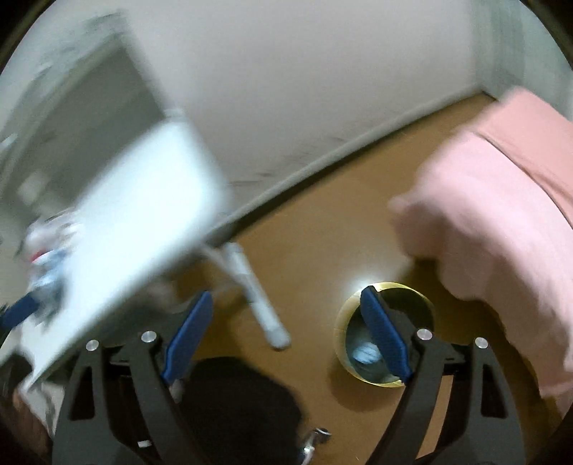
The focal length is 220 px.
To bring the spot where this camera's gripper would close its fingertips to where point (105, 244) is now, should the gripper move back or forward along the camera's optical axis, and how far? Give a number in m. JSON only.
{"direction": "forward", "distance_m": 0.078}

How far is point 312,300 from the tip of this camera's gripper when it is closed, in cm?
69.3

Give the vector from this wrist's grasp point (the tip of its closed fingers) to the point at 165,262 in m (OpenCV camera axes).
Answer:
(-0.102, -0.013, 0.032)

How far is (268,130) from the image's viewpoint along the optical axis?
0.795 m

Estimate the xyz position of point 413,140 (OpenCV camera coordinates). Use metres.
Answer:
(0.778, -0.578, 1.117)

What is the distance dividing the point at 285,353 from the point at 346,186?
798 millimetres

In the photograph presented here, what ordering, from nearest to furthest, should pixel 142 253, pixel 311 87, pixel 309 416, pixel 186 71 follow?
1. pixel 142 253
2. pixel 186 71
3. pixel 309 416
4. pixel 311 87

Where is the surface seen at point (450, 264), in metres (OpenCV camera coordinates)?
(0.374, 0.070, 0.404)

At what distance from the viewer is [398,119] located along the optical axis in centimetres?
108.1

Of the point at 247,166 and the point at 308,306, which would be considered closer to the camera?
the point at 308,306

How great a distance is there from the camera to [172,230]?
174 millimetres

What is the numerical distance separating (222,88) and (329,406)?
1.121 meters

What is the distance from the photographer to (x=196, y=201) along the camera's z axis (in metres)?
0.186

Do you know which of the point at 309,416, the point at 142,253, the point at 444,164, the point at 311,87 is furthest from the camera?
the point at 311,87

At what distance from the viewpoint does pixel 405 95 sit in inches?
38.58

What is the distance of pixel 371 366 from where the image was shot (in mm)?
555

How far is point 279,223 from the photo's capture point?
3.371 ft

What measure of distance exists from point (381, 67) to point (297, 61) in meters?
0.488

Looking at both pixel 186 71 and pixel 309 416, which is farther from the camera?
pixel 309 416

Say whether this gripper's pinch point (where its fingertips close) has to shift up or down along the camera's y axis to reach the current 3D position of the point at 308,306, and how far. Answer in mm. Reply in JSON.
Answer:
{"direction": "down", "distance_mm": 230}

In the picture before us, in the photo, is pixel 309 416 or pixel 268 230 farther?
pixel 268 230

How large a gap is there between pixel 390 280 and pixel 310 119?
28.51 inches

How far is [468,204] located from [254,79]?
738mm

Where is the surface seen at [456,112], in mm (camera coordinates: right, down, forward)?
(1383, -997, 1195)

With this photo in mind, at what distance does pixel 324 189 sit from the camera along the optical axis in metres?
1.069

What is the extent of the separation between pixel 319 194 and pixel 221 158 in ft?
1.649

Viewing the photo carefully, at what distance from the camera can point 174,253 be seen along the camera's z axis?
16.3 centimetres
